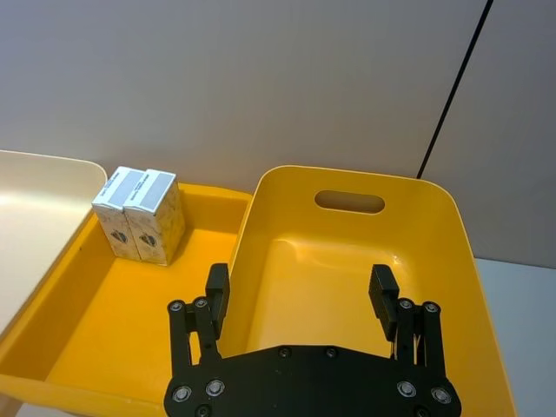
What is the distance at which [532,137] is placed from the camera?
310 millimetres

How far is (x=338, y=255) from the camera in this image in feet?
1.424

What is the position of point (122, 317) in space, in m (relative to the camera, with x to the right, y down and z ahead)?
(-0.172, 0.120, 0.371)

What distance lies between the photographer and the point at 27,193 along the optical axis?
0.481 meters

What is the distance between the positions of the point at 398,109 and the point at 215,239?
269 mm

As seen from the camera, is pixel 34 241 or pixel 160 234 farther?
pixel 34 241

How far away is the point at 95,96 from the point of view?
14.23 inches

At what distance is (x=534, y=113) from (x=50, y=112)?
19.43 inches

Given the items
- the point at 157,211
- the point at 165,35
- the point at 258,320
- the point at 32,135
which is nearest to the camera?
the point at 165,35

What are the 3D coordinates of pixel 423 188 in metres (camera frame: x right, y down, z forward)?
(0.154, -0.022, 0.364)

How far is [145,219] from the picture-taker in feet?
1.155

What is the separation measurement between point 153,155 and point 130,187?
0.194ft

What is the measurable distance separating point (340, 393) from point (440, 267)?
0.947ft

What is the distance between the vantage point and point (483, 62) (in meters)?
0.271

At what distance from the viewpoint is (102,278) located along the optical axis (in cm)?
39.7

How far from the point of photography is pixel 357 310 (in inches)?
15.31

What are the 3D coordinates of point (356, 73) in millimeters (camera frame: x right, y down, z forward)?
(67, -118, 296)

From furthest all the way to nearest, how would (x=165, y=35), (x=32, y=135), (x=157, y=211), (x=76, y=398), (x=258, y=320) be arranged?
(x=32, y=135)
(x=258, y=320)
(x=157, y=211)
(x=165, y=35)
(x=76, y=398)

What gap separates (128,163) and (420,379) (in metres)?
0.410

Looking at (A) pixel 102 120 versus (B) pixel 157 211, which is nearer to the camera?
(B) pixel 157 211

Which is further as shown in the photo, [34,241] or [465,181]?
[34,241]

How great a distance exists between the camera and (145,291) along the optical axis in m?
0.394

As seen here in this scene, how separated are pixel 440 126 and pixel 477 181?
0.083 m
